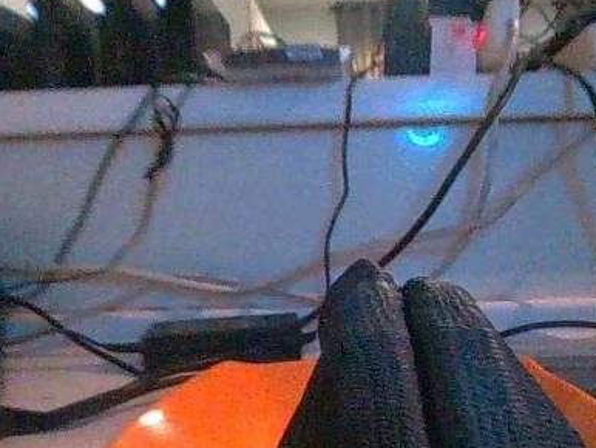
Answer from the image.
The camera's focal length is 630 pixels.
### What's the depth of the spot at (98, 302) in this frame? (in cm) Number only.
56.6

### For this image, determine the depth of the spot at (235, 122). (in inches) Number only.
20.9

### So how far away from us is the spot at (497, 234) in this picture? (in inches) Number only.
20.9

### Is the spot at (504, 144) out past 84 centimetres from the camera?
No.

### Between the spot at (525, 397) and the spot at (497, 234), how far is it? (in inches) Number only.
19.3

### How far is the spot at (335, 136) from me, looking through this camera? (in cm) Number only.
53.1

